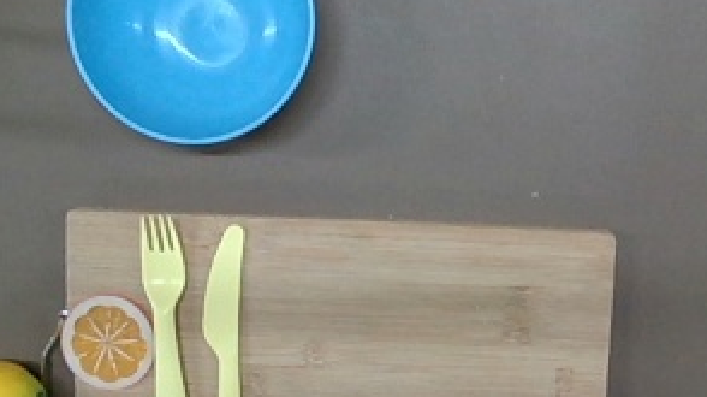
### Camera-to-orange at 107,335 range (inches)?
22.1

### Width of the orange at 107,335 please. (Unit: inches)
2.2

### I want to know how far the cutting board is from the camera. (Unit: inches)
22.3

